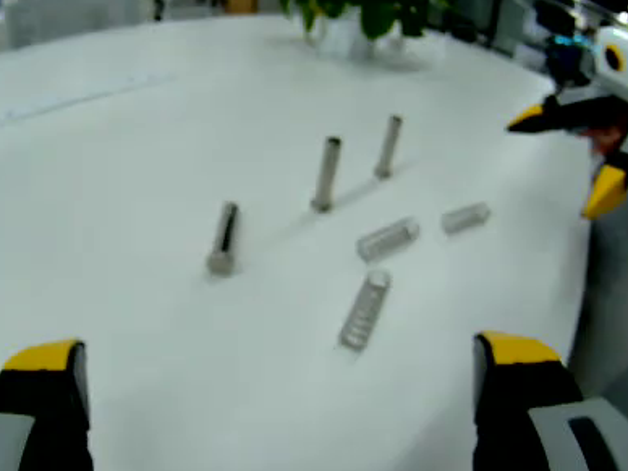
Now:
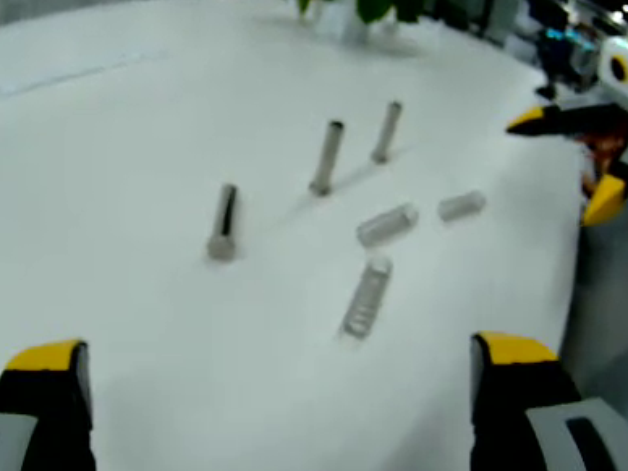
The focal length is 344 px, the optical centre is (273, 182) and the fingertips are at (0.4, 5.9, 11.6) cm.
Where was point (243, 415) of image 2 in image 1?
[239, 424]
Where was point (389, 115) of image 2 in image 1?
[390, 130]
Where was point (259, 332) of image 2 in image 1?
[256, 345]
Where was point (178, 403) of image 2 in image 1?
[175, 412]
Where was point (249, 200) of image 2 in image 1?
[250, 218]
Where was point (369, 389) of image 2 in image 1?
[366, 401]
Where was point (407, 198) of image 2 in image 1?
[408, 212]
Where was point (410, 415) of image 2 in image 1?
[411, 425]
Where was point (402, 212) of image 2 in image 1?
[403, 226]
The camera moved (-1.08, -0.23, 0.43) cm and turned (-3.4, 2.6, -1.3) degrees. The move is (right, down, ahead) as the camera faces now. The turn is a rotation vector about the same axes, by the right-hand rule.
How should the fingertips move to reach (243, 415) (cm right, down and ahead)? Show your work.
Same point in image 1: (239, 424)
Lens distortion: too large to triangulate
Depth ~ 12.5 cm
Right of the camera ~ -1.3 cm
Down from the camera ~ 10.2 cm
From the fingertips = (right, down, depth) - fingertips = (-1.3, 10.2, 12.5) - (0.4, 5.9, 11.6) = (-1.7, 4.3, 0.9) cm
If I closed now, would that point be between the fingertips? no
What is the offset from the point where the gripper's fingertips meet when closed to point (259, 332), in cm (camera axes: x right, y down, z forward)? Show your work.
Same point in image 1: (256, 345)
Lens distortion: noticeable, but triangulation still works here
With the camera's turn undone = (256, 345) rotated by (3.4, -2.6, 1.3) degrees = (238, 321)
Parallax in x = 238 - 259 = -21 px
Pixels from centre = 238 - 273 = -35 px
Depth = (focal length * move right - pixels from centre * move ahead) / parallax = (344 * (-1.08) - (-35) * 0.43) / (-21) = (-371.52 - (-15.05)) / (-21) = -356.47 / (-21) = 17.0 cm
Right of the camera ~ -0.7 cm
Down from the camera ~ 8.0 cm
From the fingertips = (right, down, depth) - fingertips = (-0.7, 8.0, 17.0) - (0.4, 5.9, 11.6) = (-1.1, 2.1, 5.4) cm
If I closed now, would that point be between the fingertips? no
